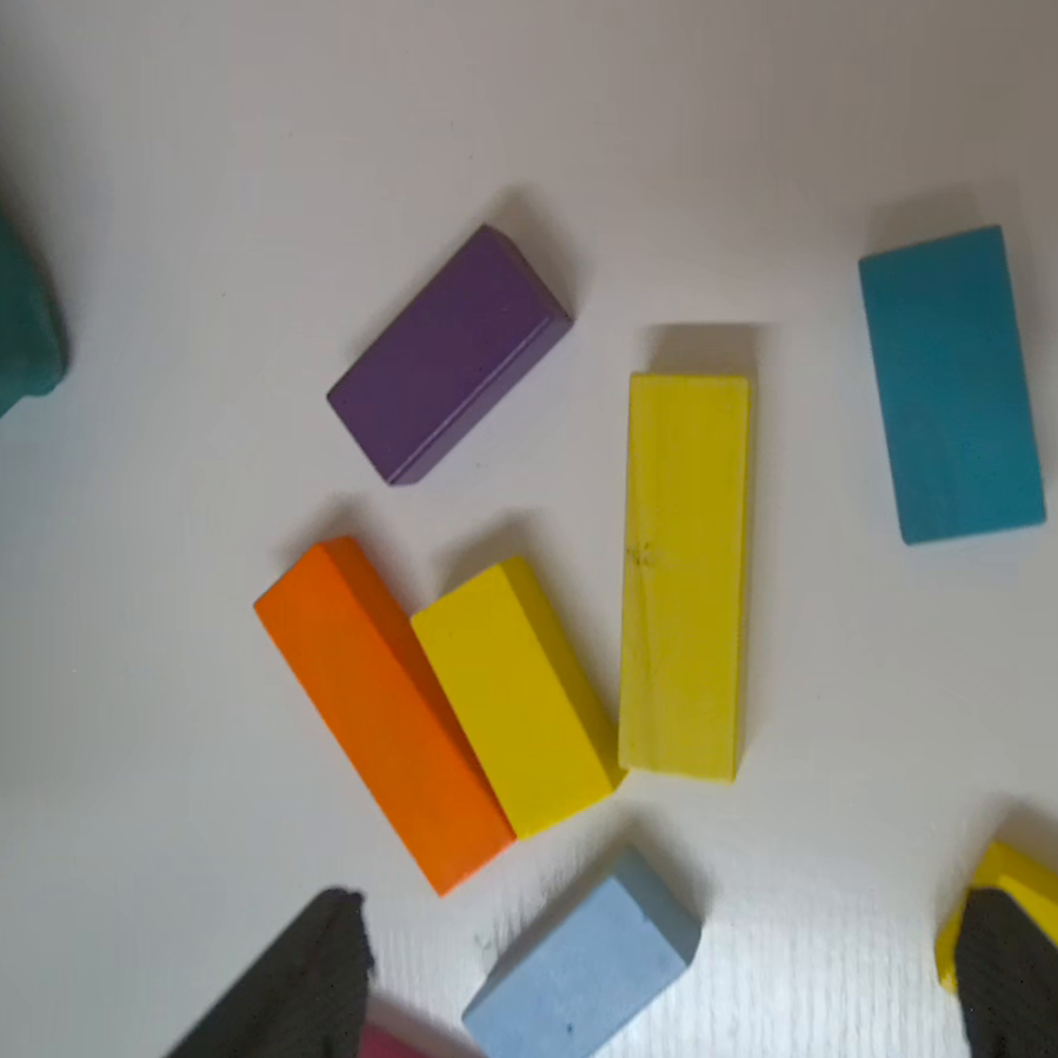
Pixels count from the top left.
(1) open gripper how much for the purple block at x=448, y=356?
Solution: 3.3 centimetres.
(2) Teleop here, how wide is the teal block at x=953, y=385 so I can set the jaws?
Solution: 3.0 centimetres.
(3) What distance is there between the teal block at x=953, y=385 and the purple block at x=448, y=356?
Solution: 11.9 centimetres.
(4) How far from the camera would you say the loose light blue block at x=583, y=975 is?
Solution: 20.1 centimetres.
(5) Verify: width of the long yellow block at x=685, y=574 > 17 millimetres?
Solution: Yep.
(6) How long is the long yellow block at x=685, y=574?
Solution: 9.0 centimetres.
